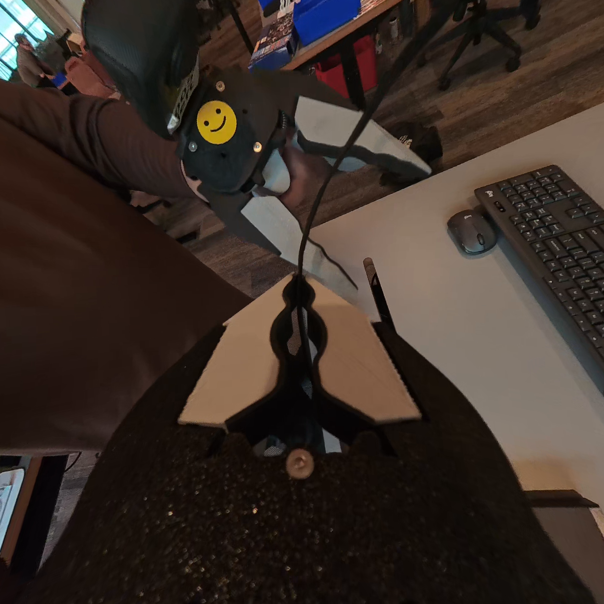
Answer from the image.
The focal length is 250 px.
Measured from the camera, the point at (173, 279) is 14.8 in away.
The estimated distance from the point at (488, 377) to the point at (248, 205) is 17.2 in.
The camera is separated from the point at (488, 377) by 15.6 in.
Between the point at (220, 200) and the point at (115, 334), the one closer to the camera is the point at (220, 200).
